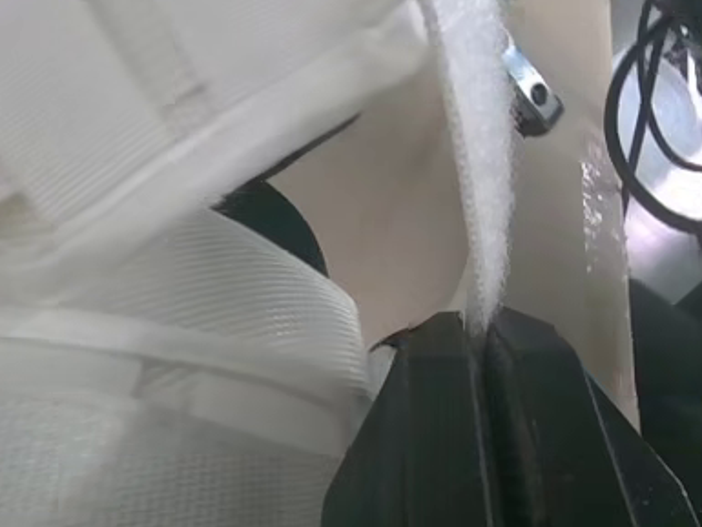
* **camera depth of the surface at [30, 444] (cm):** 7.7
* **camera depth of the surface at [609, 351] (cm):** 28.5
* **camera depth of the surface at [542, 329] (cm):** 8.1
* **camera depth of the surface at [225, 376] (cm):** 9.4
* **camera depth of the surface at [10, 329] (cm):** 8.9
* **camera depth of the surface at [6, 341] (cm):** 8.7
